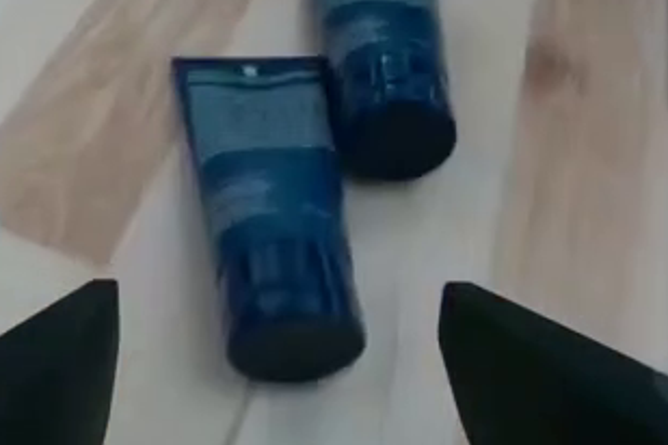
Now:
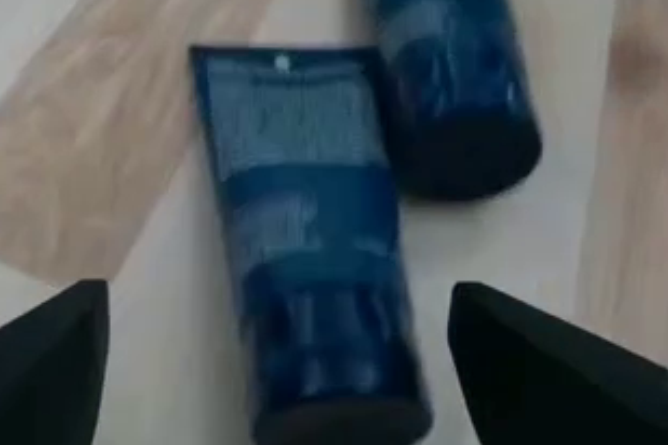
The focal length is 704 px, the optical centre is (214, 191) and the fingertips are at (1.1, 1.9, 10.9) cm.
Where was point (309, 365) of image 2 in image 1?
[268, 298]
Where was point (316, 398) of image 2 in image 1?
[273, 321]
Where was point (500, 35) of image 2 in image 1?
[428, 45]
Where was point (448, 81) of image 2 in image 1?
[382, 81]
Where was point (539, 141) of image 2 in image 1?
[454, 130]
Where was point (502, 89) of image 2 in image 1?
[425, 88]
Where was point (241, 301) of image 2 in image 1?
[216, 254]
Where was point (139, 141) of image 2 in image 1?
[132, 137]
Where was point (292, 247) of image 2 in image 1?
[256, 212]
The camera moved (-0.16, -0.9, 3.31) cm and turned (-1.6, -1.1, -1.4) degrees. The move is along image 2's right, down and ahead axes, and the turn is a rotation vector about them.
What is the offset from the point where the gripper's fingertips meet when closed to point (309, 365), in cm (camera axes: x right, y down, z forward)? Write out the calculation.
Match in image 1: (268, 298)
Lens distortion: small
With the camera's turn undone = (268, 298) rotated by (1.6, 1.1, 1.4) degrees = (279, 280)
Disparity in y = 280 - 365 = -85 px
Pixels from centre = 280 - 191 = 89 px
Depth = (focal length * move down - pixels from centre * move ahead) / disparity = (704 * (-0.9) - 89 * 3.31) / (-85) = (-633.6 - 294.59) / (-85) = -928.19 / (-85) = 10.9 cm
Right of the camera = (x - centre x) * depth / focal length = (309 - 214) * 10.9 / 704 = 1.5 cm
Down from the camera = (y - centre y) * depth / focal length = (365 - 191) * 10.9 / 704 = 2.7 cm
From the fingertips = (right, down, depth) - fingertips = (1.5, 2.7, 10.9) - (1.1, 1.9, 10.9) = (0.4, 0.8, 0.0) cm
Between the fingers? yes
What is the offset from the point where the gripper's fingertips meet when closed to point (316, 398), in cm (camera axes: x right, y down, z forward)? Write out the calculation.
Match in image 1: (273, 321)
Lens distortion: small
With the camera's turn undone = (273, 321) rotated by (1.6, 1.1, 1.4) degrees = (283, 303)
Disparity in y = 303 - 398 = -95 px
Pixels from centre = 303 - 191 = 112 px
Depth = (focal length * move down - pixels from centre * move ahead) / disparity = (704 * (-0.9) - 112 * 3.31) / (-95) = (-633.6 - 370.72) / (-95) = -1004.32 / (-95) = 10.6 cm
Right of the camera = (x - centre x) * depth / focal length = (316 - 214) * 10.6 / 704 = 1.5 cm
Down from the camera = (y - centre y) * depth / focal length = (398 - 191) * 10.6 / 704 = 3.1 cm
From the fingertips = (right, down, depth) - fingertips = (1.5, 3.1, 10.6) - (1.1, 1.9, 10.9) = (0.4, 1.2, -0.3) cm
Between the fingers? maybe
